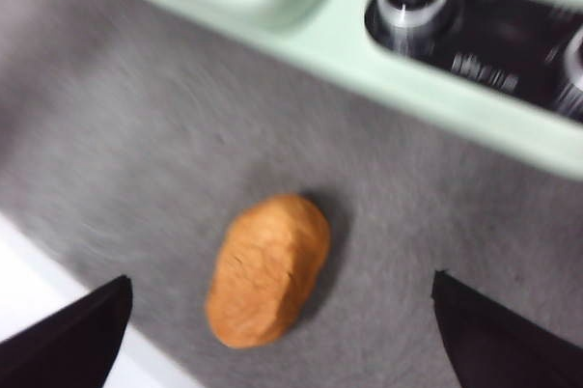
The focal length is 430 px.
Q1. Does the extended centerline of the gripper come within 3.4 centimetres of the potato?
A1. no

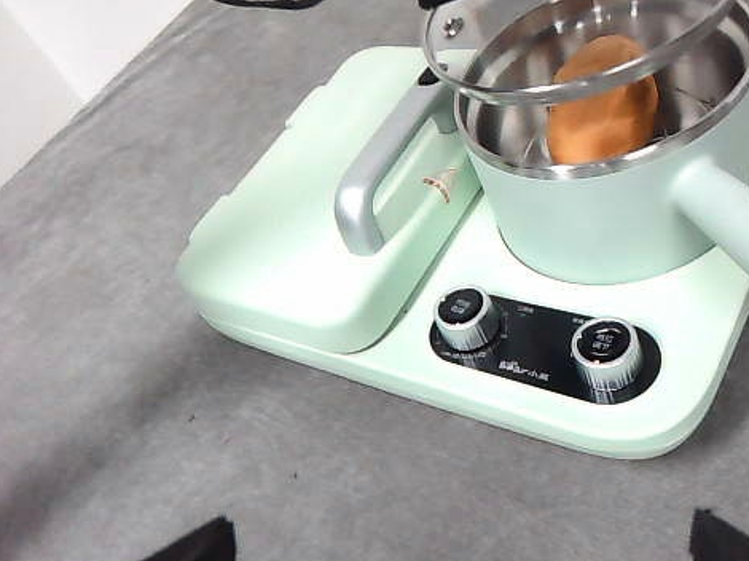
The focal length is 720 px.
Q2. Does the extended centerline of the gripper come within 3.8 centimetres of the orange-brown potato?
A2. no

